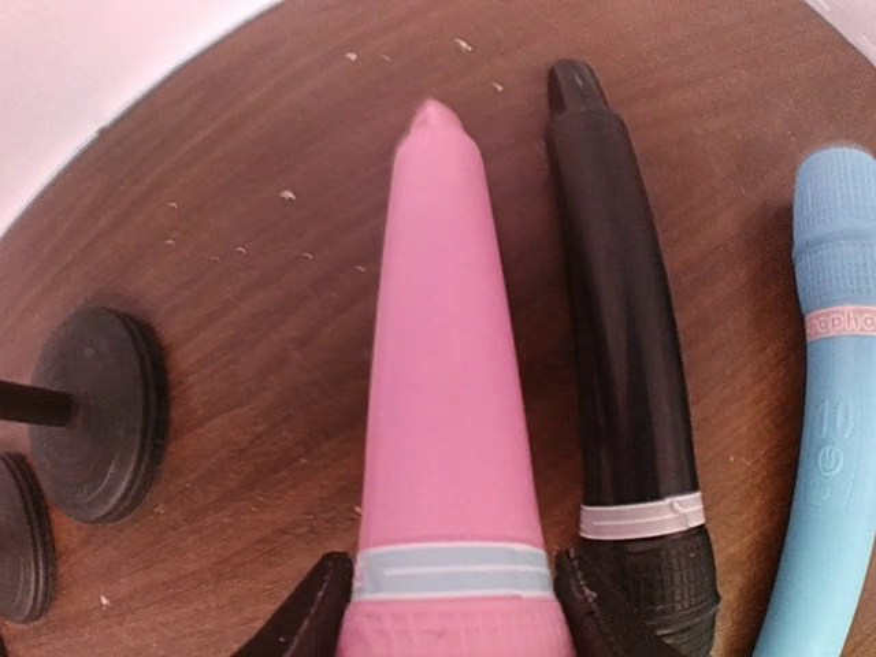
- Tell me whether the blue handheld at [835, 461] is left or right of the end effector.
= right
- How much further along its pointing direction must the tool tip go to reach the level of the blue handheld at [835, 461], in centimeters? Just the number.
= 1.6
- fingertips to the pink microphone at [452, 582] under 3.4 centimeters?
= Yes.
